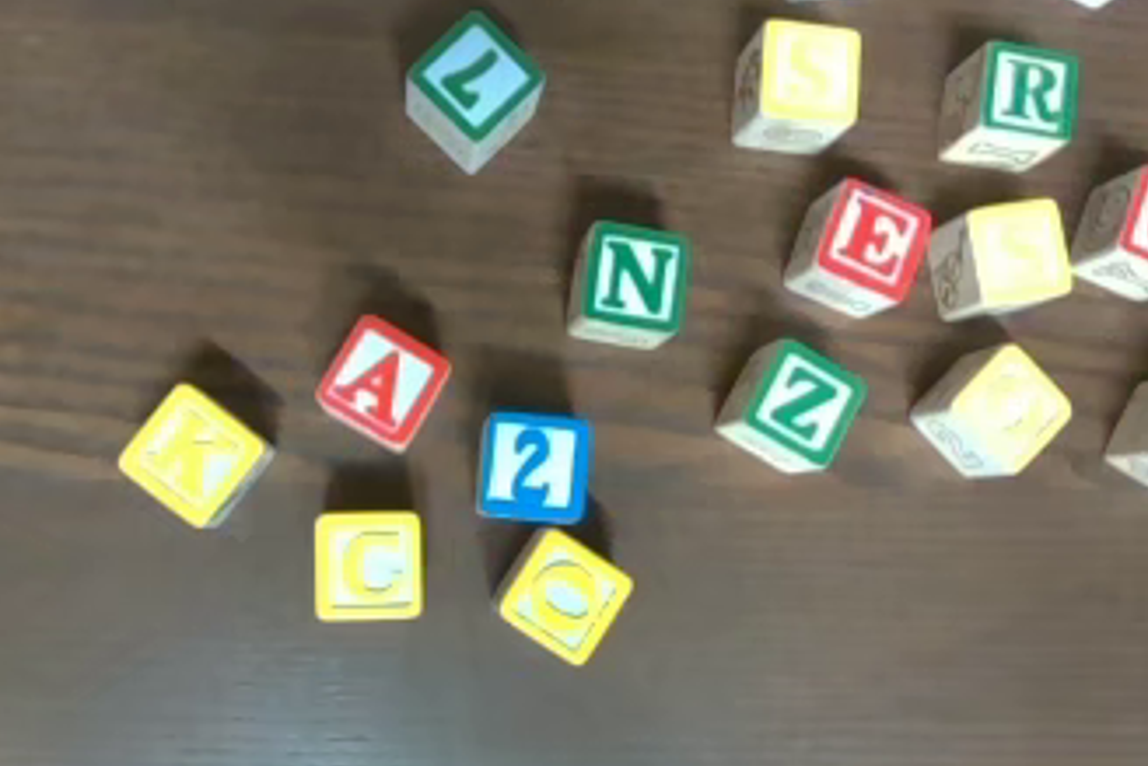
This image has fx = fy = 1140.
2 inches wide hole, the yellow-faced cube at (561, 596) pass or not
Yes or no?
Yes
Planning a pinch grasp: is the green-edged cube at (796, 400) narrower than the 2 inches finger gap? Yes or no?
Yes
